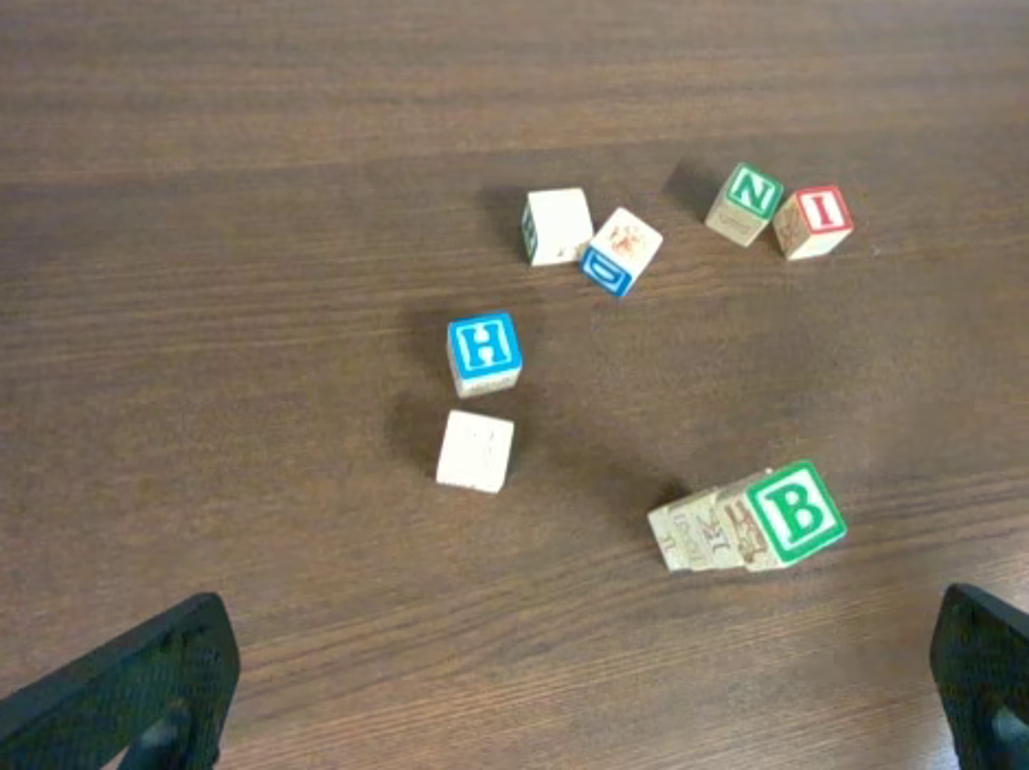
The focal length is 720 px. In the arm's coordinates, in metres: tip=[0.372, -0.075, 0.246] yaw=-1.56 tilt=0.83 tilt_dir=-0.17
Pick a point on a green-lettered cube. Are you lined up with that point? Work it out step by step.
Green-lettered cube: at (751, 191)
Where the gripper would land if lowered straight down: (477, 635)
Error right in the image ≈ 0.140 m
Error up in the image ≈ 0.241 m
Image right, in the arm's axes = (cos(yaw), sin(yaw)) = (cos(-1.56), sin(-1.56)) = (0.011, -1.000)
Image up, in the arm's axes = (-sin(yaw), cos(yaw)) = (1.000, 0.011)
Move = error right × image right + error up × image up = 0.140 × (0.011, -1.000) + 0.241 × (1.000, 0.011) = (0.243, -0.137) m
Goal = tip + move = (0.372, -0.075) + (0.243, -0.137) = (0.615, -0.212) m
Distance to move = √(0.243² + (-0.137)²) = 0.279 m
Lined up (within 0.02 m)? 0.279 ≥ 0.02, so no
